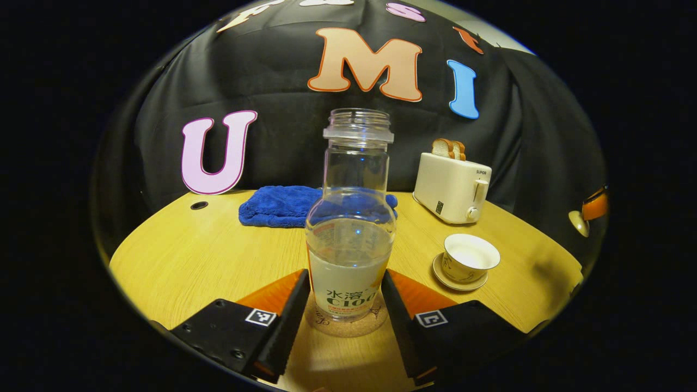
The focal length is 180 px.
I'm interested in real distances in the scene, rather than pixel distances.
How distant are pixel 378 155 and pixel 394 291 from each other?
0.099m

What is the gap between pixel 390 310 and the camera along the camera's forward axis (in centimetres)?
9.7

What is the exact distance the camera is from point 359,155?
0.081 m

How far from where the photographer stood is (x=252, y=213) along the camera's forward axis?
28.7cm

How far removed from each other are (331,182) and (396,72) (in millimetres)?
534

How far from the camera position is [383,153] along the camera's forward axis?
84 mm

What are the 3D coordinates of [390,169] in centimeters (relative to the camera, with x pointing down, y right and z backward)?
(-10.3, 13.5, -53.6)

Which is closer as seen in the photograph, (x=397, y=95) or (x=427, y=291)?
(x=427, y=291)

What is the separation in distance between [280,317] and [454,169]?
1.298 ft

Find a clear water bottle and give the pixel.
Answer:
[349,218]

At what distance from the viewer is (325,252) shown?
9.1cm

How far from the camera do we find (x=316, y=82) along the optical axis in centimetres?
37.1

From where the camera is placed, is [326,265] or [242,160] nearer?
[326,265]

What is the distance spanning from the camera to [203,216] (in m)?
0.287

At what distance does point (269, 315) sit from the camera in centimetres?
6.2

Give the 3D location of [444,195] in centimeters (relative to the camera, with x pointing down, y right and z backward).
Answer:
(-0.8, 21.9, -35.5)

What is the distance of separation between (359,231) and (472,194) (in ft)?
1.165

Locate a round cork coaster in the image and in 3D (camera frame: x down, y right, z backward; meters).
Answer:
(348, 326), at (0.128, 0.000, -0.113)

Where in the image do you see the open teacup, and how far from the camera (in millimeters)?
(471, 257), 191 millimeters

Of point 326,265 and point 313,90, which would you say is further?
point 313,90

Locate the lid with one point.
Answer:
[578,222]
